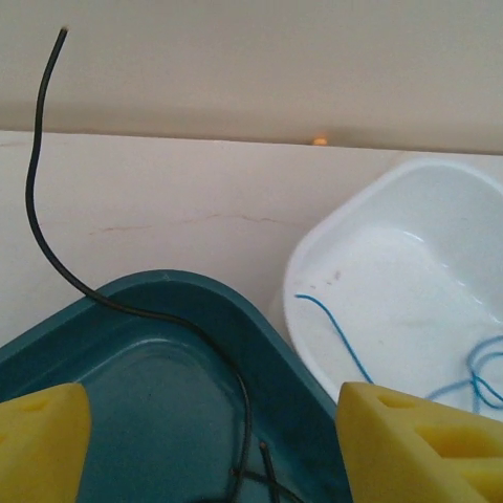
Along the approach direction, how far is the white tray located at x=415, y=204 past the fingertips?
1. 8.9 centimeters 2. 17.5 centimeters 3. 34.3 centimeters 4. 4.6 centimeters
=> 2. 17.5 centimeters
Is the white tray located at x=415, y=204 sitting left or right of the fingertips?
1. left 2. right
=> 2. right
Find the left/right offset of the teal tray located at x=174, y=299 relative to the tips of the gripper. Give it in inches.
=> left: 0.7 inches
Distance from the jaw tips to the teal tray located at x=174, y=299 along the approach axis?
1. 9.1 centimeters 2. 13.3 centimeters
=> 1. 9.1 centimeters
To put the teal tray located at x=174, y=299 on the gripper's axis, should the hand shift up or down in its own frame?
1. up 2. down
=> 2. down
